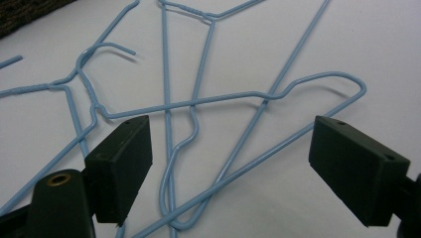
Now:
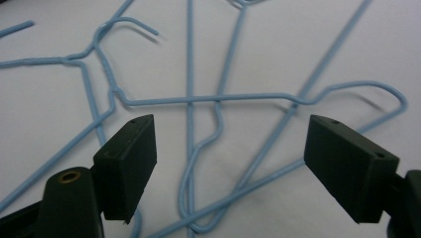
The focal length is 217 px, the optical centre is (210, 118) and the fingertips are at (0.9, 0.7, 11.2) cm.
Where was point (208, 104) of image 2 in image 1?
[184, 110]
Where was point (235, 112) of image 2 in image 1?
[210, 114]
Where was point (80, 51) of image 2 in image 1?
[65, 76]
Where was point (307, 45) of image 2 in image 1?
[273, 48]
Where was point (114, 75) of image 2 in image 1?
[96, 93]
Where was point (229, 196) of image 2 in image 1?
[208, 190]
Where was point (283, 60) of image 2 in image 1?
[252, 64]
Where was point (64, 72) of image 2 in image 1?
[49, 97]
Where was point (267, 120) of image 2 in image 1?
[240, 118]
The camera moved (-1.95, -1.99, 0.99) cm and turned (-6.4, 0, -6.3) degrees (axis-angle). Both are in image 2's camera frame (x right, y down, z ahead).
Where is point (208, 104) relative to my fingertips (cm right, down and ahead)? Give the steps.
Match in image 1: (184, 110)
Lens distortion: small
With the camera's turn undone = (184, 110) rotated by (6.4, 0, 6.3) degrees = (186, 83)
Disparity in x = 186 − 208 = -22 px
Pixels from centre = 186 − 210 = -24 px
Depth = (focal length × move right − pixels from centre × move ahead) ÷ disparity = (217 × (-1.95) − (-24) × 0.99) ÷ (-22) = (-423.15 − (-23.76)) ÷ (-22) = -399.39 ÷ (-22) = 18.2 cm
Right of the camera = (x − centre x) × depth ÷ focal length = (208 − 210) × 18.2 ÷ 217 = -0.2 cm
Down from the camera = (y − centre y) × depth ÷ focal length = (104 − 118) × 18.2 ÷ 217 = -1.2 cm
Offset = (right, down, depth) − fingertips = (-0.2, -1.2, 18.2) − (0.9, 0.7, 11.2) = (-1.1, -1.9, 7.0) cm
Would closing now pinch that exact spot? no
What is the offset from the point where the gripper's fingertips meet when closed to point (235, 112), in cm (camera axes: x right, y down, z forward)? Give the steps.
Match in image 1: (210, 114)
Lens distortion: small
With the camera's turn undone = (210, 114) rotated by (6.4, 0, 6.3) degrees = (212, 90)
Disparity in x = 212 − 235 = -23 px
Pixels from centre = 212 − 210 = 2 px
Depth = (focal length × move right − pixels from centre × move ahead) ÷ disparity = (217 × (-1.95) − 2 × 0.99) ÷ (-23) = (-423.15 − 1.98) ÷ (-23) = -425.13 ÷ (-23) = 18.5 cm
Right of the camera = (x − centre x) × depth ÷ focal length = (235 − 210) × 18.5 ÷ 217 = 2.1 cm
Down from the camera = (y − centre y) × depth ÷ focal length = (112 − 118) × 18.5 ÷ 217 = -0.5 cm
Offset = (right, down, depth) − fingertips = (2.1, -0.5, 18.5) − (0.9, 0.7, 11.2) = (1.2, -1.2, 7.3) cm
Would closing now pinch that exact spot? no
